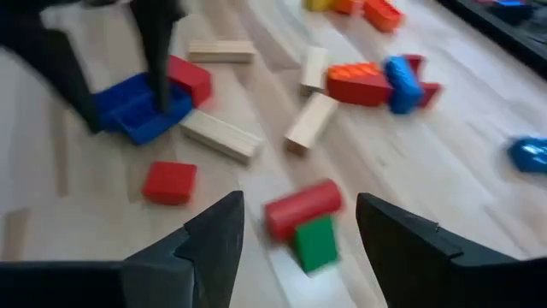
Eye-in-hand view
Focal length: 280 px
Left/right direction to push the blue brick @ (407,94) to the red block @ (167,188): left.
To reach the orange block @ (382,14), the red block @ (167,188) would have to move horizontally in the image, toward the right.
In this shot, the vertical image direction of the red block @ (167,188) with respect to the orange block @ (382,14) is down.
